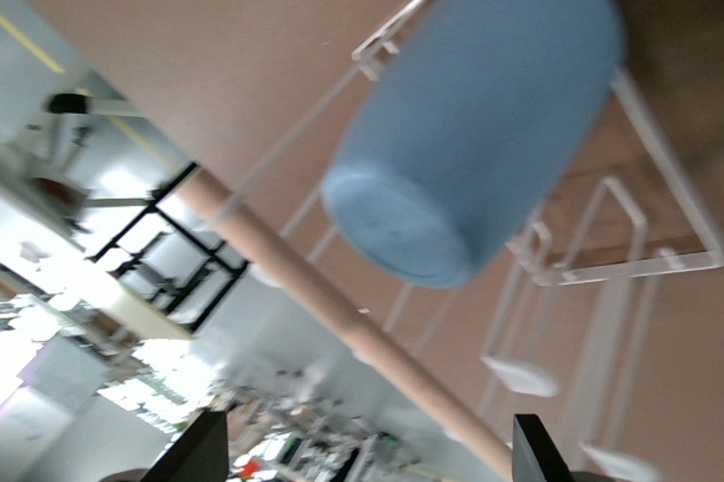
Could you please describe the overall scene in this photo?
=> A blue cup is held upside down on a white wire rack in front of a brown surface, with two dark gripper fingers visible at the bottom edge. The view is tilted and somewhat blurry. In the background there is a bright, cluttered room with a grey floor and a black metal frame.
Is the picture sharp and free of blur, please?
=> No, much of the picture is blurry.
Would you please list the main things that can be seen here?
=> A blue cup, a white wire rack, a brown surface with a rounded edge, two dark gripper fingers, a black metal frame and a cluttered background are in view.
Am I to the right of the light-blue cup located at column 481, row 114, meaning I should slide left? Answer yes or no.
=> No.
